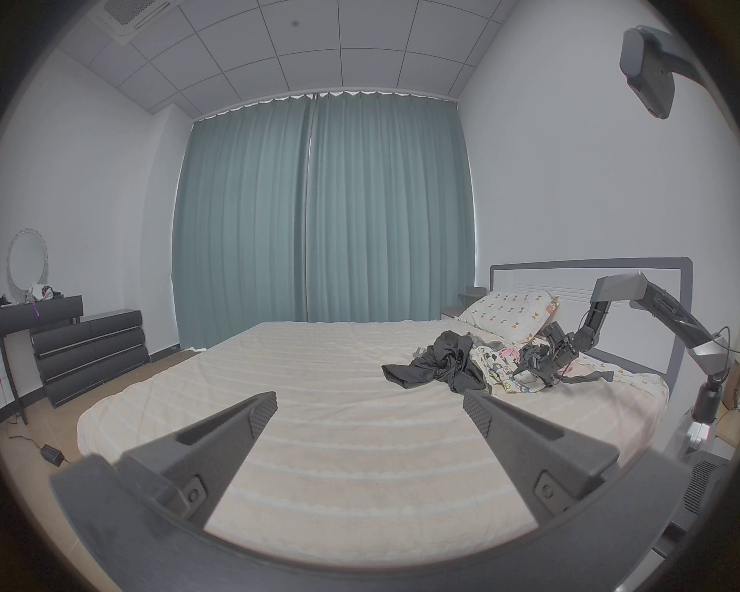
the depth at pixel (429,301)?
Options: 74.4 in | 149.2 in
74.4 in
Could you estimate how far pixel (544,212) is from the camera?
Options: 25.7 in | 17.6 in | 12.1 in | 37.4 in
37.4 in
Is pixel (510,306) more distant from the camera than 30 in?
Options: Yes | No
Yes
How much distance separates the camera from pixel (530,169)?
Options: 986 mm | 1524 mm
986 mm
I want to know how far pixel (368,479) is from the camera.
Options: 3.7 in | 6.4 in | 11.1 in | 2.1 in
11.1 in
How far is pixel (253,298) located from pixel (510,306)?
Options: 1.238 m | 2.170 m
2.170 m
